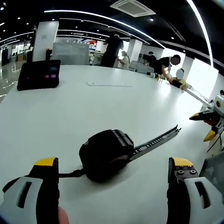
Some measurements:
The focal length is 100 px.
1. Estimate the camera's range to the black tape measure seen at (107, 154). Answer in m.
~0.114 m
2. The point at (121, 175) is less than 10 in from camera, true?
Yes
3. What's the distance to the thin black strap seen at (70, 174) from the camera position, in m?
~0.137 m
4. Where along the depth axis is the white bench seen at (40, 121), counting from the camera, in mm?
~221 mm
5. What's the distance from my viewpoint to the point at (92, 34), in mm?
~4880 mm
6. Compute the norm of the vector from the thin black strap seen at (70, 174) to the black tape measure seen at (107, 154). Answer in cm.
~9.0 cm
